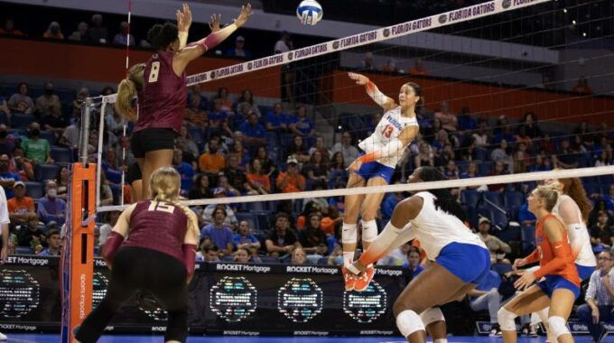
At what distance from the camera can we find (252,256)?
14961 millimetres

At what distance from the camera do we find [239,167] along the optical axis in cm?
1802

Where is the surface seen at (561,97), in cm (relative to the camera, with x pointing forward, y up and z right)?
(2533, 198, 677)

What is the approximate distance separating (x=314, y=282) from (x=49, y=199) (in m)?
4.52

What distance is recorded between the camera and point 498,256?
655 inches

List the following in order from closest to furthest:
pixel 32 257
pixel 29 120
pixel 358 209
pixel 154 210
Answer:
pixel 154 210 < pixel 358 209 < pixel 32 257 < pixel 29 120

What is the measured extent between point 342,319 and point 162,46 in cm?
690

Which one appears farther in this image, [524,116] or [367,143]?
[524,116]

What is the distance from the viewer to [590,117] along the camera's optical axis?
1034 inches

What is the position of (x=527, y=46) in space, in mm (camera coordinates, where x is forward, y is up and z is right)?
(26391, 3471, 6128)

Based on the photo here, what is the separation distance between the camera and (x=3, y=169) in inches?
622

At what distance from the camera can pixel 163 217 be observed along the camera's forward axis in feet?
23.5

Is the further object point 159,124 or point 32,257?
point 32,257

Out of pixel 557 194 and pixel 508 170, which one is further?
pixel 508 170

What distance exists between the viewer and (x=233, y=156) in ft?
58.6

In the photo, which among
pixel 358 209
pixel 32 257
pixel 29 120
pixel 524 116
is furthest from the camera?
pixel 524 116

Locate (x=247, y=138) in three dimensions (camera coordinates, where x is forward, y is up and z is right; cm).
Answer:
(1919, 67, -119)

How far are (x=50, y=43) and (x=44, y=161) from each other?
207 inches

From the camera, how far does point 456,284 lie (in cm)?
799

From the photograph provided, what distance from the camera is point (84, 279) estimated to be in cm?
984

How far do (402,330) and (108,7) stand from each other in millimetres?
16866

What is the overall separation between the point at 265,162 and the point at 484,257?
10201 mm

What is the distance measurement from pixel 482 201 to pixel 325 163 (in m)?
3.78
